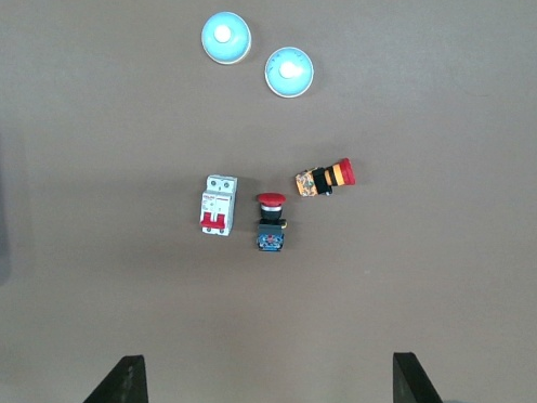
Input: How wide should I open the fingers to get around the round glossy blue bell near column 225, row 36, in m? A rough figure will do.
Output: Best guess: 0.06 m.
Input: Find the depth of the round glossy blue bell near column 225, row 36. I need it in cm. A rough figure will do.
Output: It's about 51 cm away.
